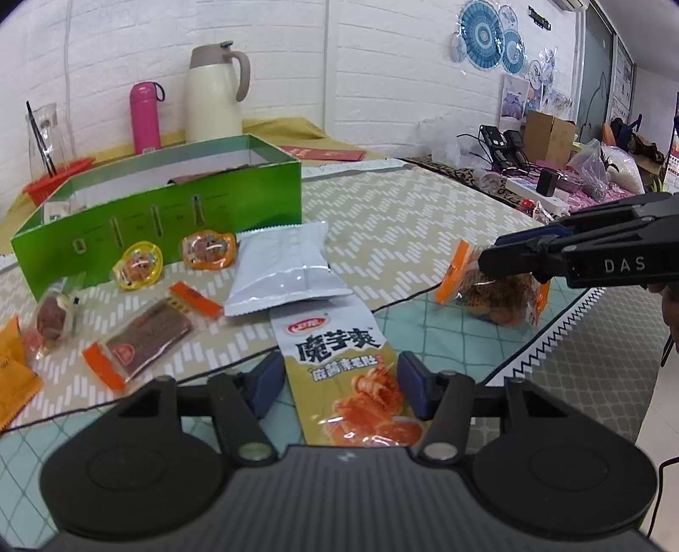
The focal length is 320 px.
Question: The surface at column 350, row 39 — depth? Use a full sentence.
Answer: The range from the camera to the surface at column 350, row 39 is 27.3 inches.

Question: The tan konjac snack packet seen at column 340, row 361 — depth? Use a full sentence.
Answer: The range from the camera to the tan konjac snack packet seen at column 340, row 361 is 6.6 inches.

Question: The brown strip packet seen at column 144, row 336 — depth? Use a full sentence.
Answer: The range from the camera to the brown strip packet seen at column 144, row 336 is 6.7 inches.

Question: The white bag seen at column 280, row 272 — depth? Use a full sentence.
Answer: The range from the camera to the white bag seen at column 280, row 272 is 7.9 inches.

Question: The surface at column 267, row 304 — depth? Use a full sentence.
Answer: The range from the camera to the surface at column 267, row 304 is 7.5 inches.

Question: The surface at column 575, row 107 — depth? Use a full sentence.
Answer: The range from the camera to the surface at column 575, row 107 is 57.2 inches.

Question: camera to the surface at column 180, row 283 distance pls
Use a full sentence.
Answer: The surface at column 180, row 283 has a depth from the camera of 8.5 inches.

Question: Does the surface at column 228, row 37 lie farther from the camera than the surface at column 381, row 316?
Answer: Yes.

